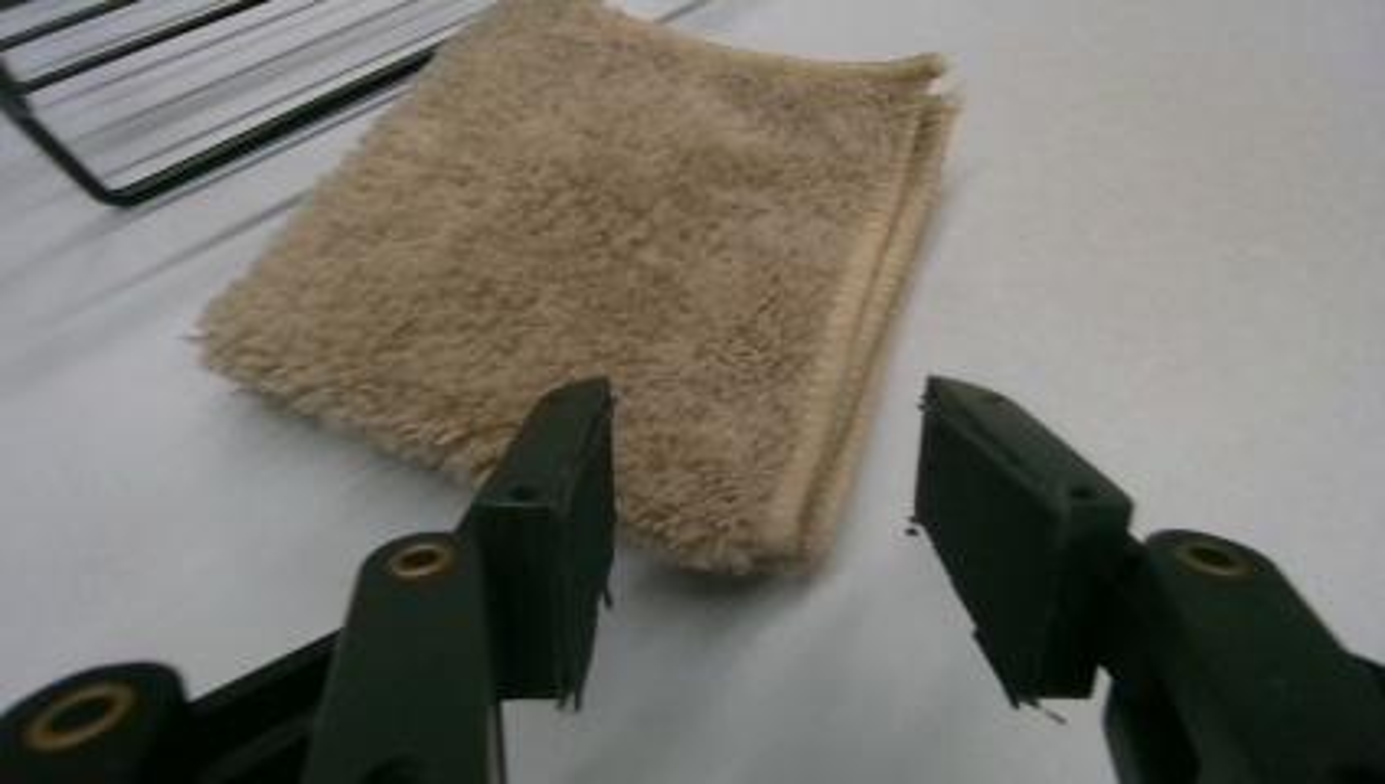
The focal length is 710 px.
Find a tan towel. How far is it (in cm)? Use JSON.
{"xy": [622, 207], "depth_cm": 15.3}
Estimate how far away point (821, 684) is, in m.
0.123
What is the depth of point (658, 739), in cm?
11.8
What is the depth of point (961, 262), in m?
0.172
